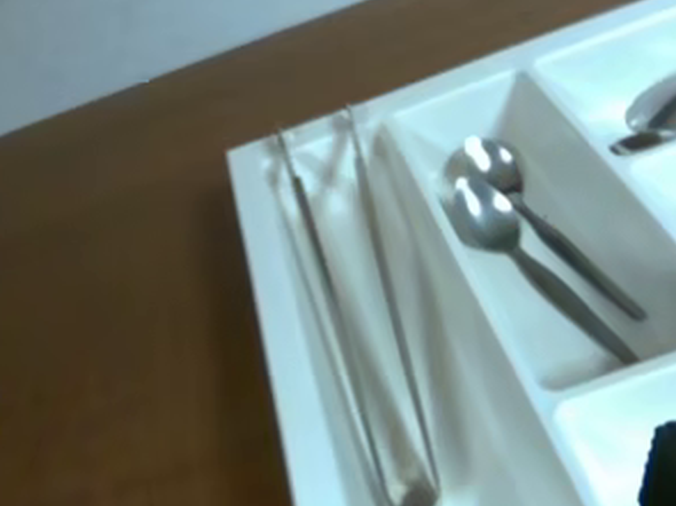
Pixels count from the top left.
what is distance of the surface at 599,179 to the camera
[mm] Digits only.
353
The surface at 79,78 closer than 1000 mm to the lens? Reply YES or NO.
YES
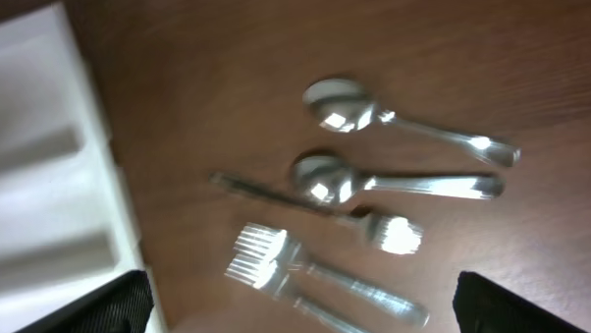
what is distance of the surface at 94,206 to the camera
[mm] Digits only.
322
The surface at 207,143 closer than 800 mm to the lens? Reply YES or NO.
YES
